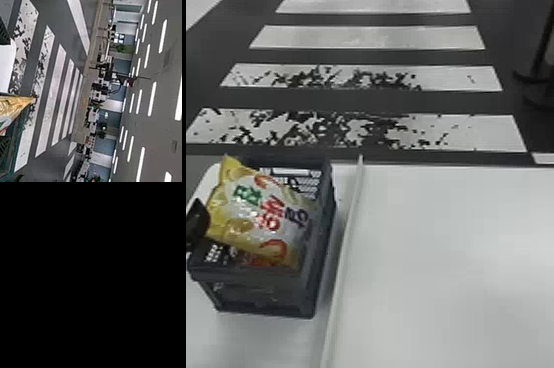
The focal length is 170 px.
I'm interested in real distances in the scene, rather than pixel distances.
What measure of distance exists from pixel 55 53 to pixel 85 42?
2930 millimetres

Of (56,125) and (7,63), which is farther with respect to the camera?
(56,125)

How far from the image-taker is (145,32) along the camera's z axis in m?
10.527

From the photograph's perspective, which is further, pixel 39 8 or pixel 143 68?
pixel 143 68

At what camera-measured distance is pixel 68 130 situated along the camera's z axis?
5.652 metres

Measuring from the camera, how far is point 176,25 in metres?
5.361

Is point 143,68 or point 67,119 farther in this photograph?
point 143,68

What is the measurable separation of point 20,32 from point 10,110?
1.823m

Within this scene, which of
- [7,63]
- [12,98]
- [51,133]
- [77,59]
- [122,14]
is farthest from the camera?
[122,14]

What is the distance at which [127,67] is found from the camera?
46.777 feet

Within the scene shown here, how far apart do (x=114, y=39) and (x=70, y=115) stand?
34.671 feet

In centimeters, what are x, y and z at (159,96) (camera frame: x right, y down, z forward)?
(218.5, 16.0, 561.3)

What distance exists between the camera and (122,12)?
1377.8 cm

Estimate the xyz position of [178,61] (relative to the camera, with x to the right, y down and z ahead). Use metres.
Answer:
(2.266, -0.787, 4.595)

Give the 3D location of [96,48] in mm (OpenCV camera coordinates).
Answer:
(205, -2003, 7897)

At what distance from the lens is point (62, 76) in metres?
3.786

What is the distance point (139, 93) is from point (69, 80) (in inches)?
208.44

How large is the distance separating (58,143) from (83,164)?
806.0cm

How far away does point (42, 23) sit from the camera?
231.0cm

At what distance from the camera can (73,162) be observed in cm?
844.9

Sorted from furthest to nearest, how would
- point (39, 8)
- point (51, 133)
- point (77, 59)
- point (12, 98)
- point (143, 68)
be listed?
point (143, 68)
point (77, 59)
point (51, 133)
point (39, 8)
point (12, 98)

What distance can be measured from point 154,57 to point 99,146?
983.5cm

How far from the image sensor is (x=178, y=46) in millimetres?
4813
